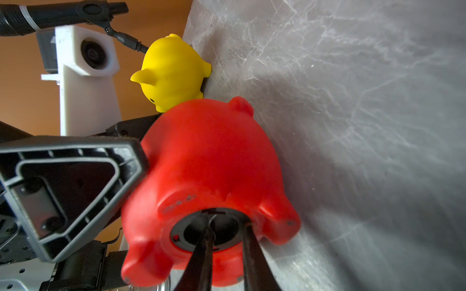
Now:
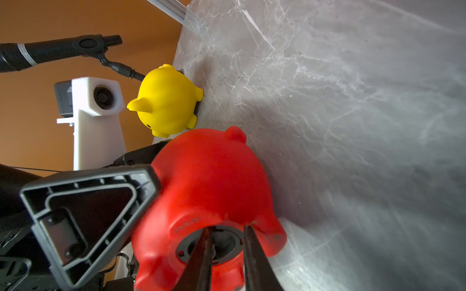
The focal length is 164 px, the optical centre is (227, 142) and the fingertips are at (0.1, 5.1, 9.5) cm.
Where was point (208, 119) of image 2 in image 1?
[215, 96]
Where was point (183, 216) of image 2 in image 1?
[173, 192]
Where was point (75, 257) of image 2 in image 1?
[52, 231]
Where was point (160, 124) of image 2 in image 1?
[164, 97]
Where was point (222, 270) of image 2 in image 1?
[223, 257]
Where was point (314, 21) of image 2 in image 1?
out of view
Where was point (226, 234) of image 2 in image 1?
[228, 217]
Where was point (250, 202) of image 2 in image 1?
[256, 182]
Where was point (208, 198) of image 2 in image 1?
[205, 174]
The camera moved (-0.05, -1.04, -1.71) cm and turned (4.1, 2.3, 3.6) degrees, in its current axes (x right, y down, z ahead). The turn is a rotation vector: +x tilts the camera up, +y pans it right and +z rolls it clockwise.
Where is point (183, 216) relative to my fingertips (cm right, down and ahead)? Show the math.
In image 1: (173, 192)
Lens distortion: small
Corrected for the turn = (173, 192) rotated by (-4.1, -2.3, -3.6) degrees = (168, 210)
Parallax in x = 168 − 183 = -15 px
Pixels from centre = 168 − 227 = -59 px
Depth = (focal length × move right − pixels from centre × move ahead) ÷ parallax = (164 × (-0.05) − (-59) × (-1.71)) ÷ (-15) = (-8.2 − 100.89) ÷ (-15) = -109.09 ÷ (-15) = 7.3 cm
Right of the camera ≈ -2.0 cm
Down from the camera ≈ 3.1 cm
From the fingertips = (right, down, depth) − fingertips = (-2.0, 3.1, 7.3) − (0.1, 5.1, 9.5) = (-2.1, -2.0, -2.2) cm
Between the fingers? no
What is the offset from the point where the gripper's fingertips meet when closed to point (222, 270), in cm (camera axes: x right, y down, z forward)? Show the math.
In image 1: (223, 257)
Lens distortion: small
Corrected for the turn = (223, 257) rotated by (-4.1, -2.3, -3.6) degrees = (224, 276)
Parallax in y = 276 − 270 = 6 px, too small to triangulate
Depth by eye ≈ 11.1 cm
Right of the camera ≈ -0.4 cm
Down from the camera ≈ 8.1 cm
From the fingertips = (right, down, depth) − fingertips = (-0.4, 8.1, 11.1) − (0.1, 5.1, 9.5) = (-0.5, 3.0, 1.6) cm
Between the fingers? no
